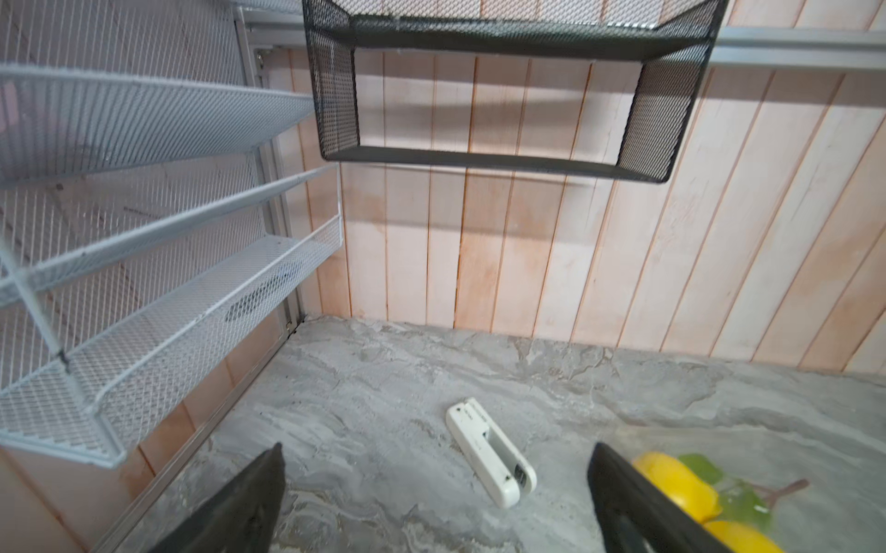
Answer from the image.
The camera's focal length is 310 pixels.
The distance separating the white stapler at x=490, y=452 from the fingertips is two hundred thirty-four millimetres.
